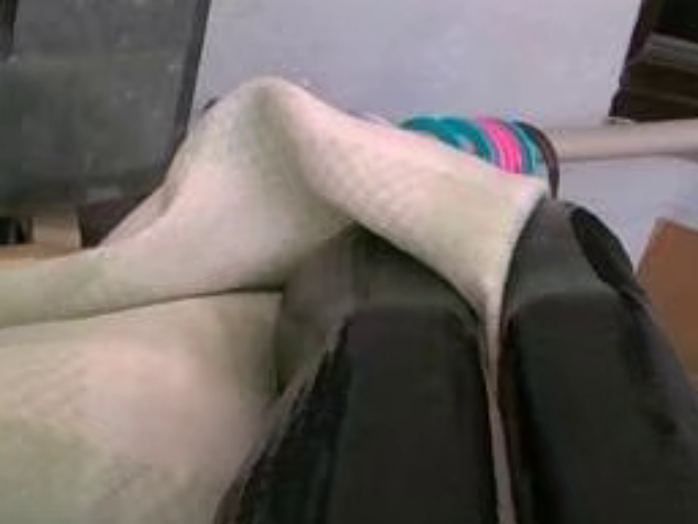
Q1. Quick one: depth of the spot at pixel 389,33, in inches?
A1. ~28.6 inches

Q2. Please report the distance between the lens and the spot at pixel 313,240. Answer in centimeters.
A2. ~9.0 centimeters

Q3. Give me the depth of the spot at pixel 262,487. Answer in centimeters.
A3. ~6.6 centimeters

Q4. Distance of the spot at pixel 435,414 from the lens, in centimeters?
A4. ~6.7 centimeters

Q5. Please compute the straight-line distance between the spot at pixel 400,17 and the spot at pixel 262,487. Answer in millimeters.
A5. ~685 millimeters

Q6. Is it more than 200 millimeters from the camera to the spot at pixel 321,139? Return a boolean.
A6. False

